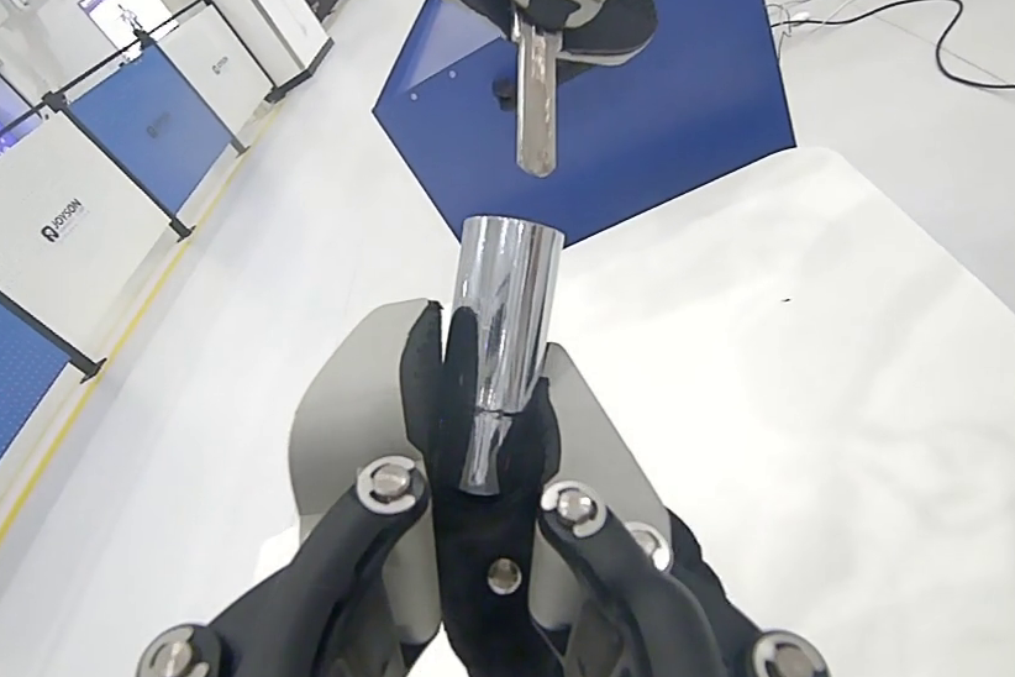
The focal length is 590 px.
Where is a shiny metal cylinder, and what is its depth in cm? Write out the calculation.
Location: (505, 277)
Edge pixels: (471, 492), (515, 219)
Span in the image = √((515 - 471)² + (492 - 219)²) = 277 px
Actual span ≈ 5.2 cm
Distance = focal length × actual span / span in the image = 590 × 5.2 / 277 = 11.1 cm
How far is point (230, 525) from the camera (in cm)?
167.0
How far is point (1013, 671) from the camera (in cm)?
25.2
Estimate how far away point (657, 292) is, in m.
0.546
